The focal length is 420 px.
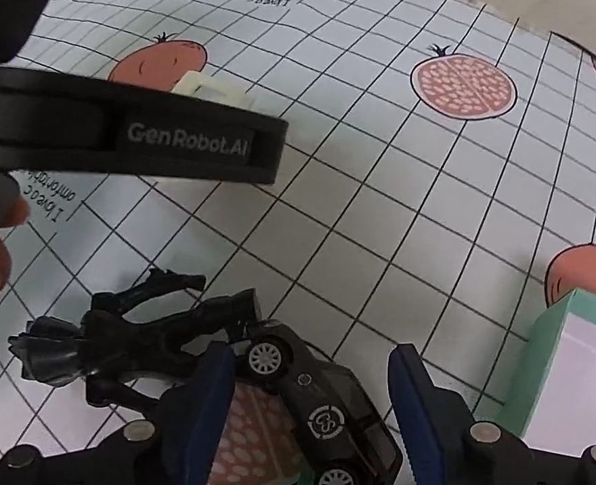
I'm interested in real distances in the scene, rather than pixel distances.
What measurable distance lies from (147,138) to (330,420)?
0.088 metres

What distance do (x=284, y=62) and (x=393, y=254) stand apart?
5.49 inches

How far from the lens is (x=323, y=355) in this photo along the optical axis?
0.150m

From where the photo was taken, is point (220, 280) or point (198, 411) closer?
point (198, 411)

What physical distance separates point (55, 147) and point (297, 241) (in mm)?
119

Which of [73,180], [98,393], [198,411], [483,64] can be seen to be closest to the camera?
[198,411]

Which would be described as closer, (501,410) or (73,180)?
(501,410)

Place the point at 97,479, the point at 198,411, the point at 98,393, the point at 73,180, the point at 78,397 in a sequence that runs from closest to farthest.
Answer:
the point at 97,479
the point at 198,411
the point at 98,393
the point at 78,397
the point at 73,180

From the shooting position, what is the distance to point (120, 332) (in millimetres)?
126

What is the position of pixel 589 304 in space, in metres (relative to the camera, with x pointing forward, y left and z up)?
(0.125, -0.107, -0.023)

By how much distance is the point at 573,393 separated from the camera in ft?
0.432

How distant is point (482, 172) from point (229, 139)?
0.458ft

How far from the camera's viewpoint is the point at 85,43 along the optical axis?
0.878 feet

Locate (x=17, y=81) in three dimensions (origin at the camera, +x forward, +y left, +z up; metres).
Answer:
(0.059, 0.051, 0.029)

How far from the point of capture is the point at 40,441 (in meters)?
0.134

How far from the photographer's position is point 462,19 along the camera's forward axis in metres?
0.257

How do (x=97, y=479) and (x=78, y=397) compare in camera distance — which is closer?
(x=97, y=479)

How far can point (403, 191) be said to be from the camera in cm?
18.5

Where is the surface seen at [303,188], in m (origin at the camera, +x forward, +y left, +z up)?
(0.188, -0.003, 0.024)

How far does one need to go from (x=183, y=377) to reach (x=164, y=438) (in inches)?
2.04

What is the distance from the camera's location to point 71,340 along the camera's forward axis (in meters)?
0.123

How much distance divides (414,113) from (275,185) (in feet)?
0.283

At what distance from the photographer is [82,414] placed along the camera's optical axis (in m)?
0.141
